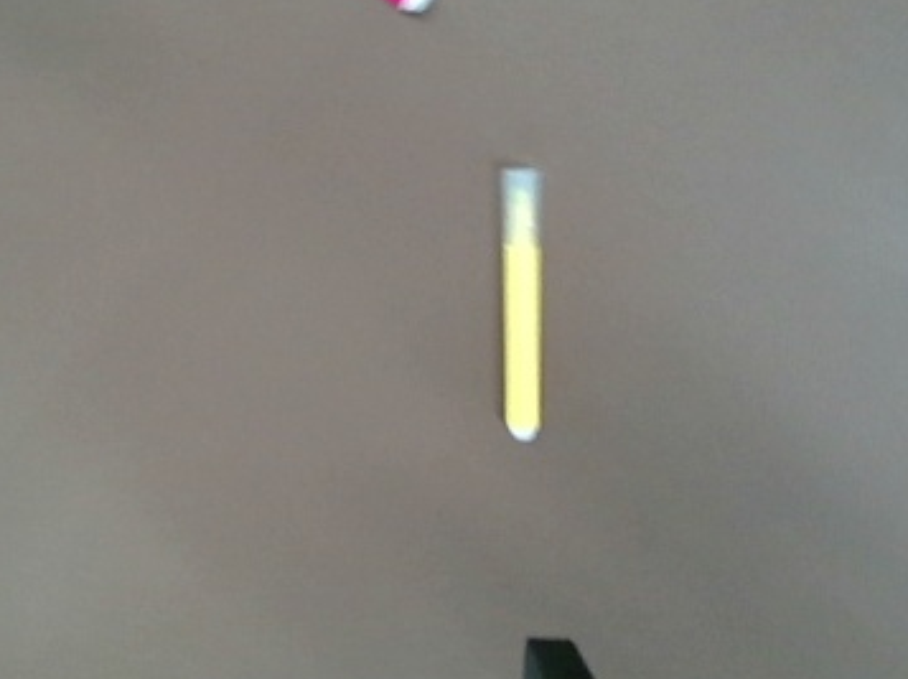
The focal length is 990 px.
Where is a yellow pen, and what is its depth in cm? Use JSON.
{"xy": [520, 184], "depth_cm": 45.1}
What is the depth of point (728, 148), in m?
0.429
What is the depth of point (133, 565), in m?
0.564
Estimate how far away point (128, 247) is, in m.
0.503
